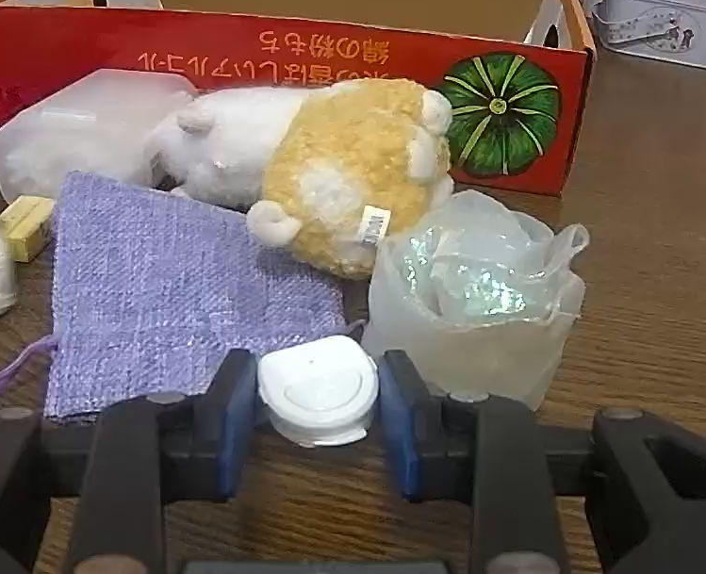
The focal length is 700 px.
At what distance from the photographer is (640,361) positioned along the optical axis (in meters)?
0.225

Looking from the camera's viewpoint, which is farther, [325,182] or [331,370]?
[325,182]

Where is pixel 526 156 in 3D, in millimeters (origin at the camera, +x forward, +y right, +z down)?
(305, 78, -57)

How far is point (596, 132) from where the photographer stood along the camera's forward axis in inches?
15.21

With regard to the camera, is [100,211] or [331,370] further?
[100,211]

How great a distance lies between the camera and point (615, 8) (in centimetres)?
52.2

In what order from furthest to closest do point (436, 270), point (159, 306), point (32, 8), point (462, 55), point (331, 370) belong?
point (32, 8) → point (462, 55) → point (159, 306) → point (436, 270) → point (331, 370)

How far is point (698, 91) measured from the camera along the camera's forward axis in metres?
0.470

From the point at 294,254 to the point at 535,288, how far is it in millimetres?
81

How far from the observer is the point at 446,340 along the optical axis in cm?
17.0

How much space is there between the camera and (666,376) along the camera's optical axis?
219 mm

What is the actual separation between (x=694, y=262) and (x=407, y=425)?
22.1cm

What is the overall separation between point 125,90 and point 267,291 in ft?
0.453

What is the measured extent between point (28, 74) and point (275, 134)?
0.561 ft

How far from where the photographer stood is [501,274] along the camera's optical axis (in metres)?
0.170

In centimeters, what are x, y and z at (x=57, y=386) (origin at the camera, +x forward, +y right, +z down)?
(18.5, -8.2, 3.0)

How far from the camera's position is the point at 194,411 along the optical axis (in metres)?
0.103

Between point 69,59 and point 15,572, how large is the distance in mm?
322

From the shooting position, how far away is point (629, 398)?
0.210 meters

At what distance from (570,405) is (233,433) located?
0.443 ft

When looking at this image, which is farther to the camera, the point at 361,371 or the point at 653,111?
the point at 653,111

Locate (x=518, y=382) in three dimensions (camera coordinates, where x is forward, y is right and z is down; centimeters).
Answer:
(18.0, 4.3, 2.5)

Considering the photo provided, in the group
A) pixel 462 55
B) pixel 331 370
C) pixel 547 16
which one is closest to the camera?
pixel 331 370
